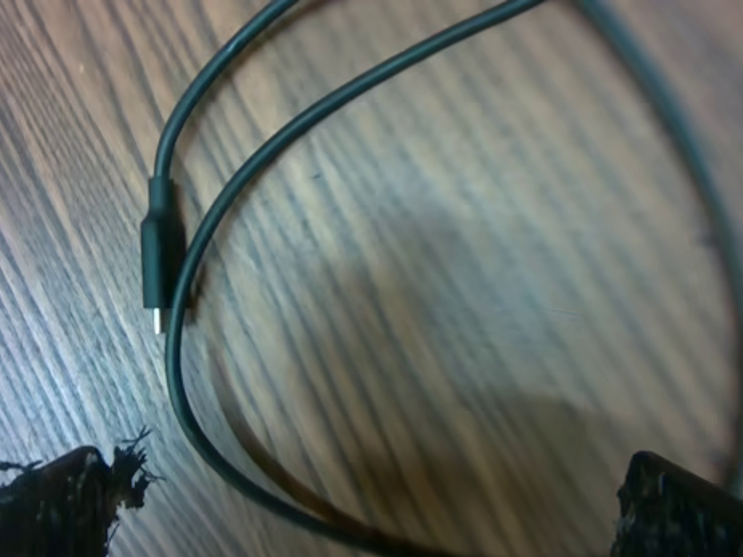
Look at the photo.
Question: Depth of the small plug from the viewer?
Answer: 13.8 centimetres.

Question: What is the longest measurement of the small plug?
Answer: 3.9 centimetres.

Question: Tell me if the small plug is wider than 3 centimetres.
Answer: No.

